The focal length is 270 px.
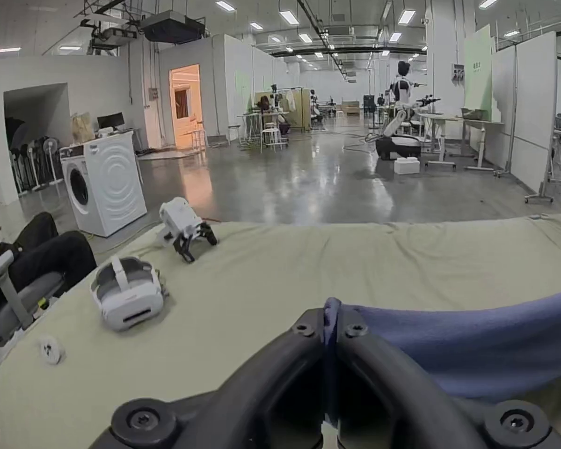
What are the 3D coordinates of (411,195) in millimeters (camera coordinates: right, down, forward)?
(1331, -287, 2456)

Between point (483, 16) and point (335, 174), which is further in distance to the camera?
point (483, 16)

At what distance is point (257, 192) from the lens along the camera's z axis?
3.059m

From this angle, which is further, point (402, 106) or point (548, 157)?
point (402, 106)

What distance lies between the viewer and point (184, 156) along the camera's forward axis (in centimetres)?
569.7

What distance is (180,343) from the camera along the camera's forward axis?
1.694ft

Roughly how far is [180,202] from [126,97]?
24.139 feet

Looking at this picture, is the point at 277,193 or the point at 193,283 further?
the point at 277,193

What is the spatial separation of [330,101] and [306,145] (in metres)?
2.029

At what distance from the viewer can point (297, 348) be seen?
8.3 centimetres

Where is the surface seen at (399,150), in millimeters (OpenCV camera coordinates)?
(1708, -1056, 3453)

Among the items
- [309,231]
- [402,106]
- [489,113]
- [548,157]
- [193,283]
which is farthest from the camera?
[402,106]

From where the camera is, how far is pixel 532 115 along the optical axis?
5.797 feet

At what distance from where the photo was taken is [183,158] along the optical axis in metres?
5.620

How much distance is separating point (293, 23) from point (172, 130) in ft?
14.576

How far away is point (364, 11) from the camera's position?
5.518 meters

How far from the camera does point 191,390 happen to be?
0.412 meters

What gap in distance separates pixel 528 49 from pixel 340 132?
15.617 ft

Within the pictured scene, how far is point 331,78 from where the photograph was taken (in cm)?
615.4

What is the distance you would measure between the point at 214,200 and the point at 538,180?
357.4 cm

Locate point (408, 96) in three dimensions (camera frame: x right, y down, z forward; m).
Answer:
(1.803, -1.849, 3.210)

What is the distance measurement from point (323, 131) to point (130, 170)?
5.198 metres

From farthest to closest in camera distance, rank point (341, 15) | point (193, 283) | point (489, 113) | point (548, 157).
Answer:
point (341, 15), point (489, 113), point (548, 157), point (193, 283)
